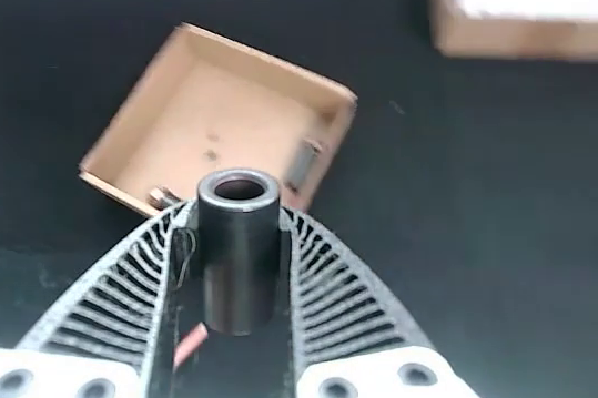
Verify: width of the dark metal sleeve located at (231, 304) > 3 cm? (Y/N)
N.

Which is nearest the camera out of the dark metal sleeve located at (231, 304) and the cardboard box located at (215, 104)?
The dark metal sleeve.

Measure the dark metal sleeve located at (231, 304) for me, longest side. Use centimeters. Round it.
About 4 cm.

